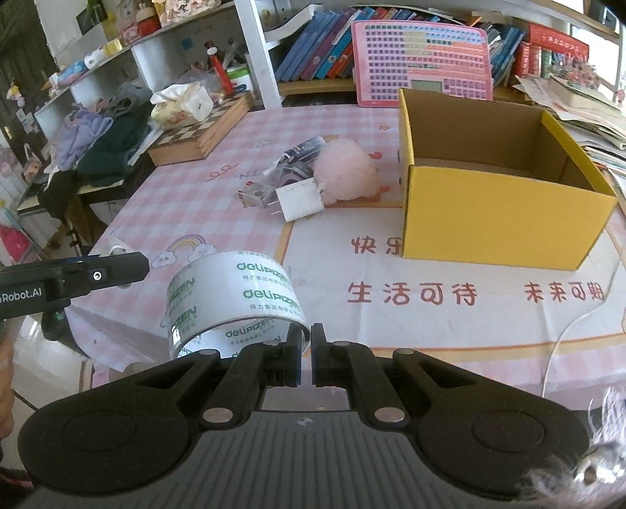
camera to the table at (187,195) distance pls
I need it in centimeters. Number only. 46.5
If you stretched a string from the tape roll at (231,299) straight to the spot at pixel (387,184), how long would it be? I need it in centimeters. Number only. 32.9
If I drew a straight line from the spot at pixel (242,139) to the table at (187,195), how long would it be? I need it in centimeters. Number only. 18.8
The yellow cardboard box at (500,219) from the spot at pixel (403,325), distance? I need it in centimeters. Number only. 13.8
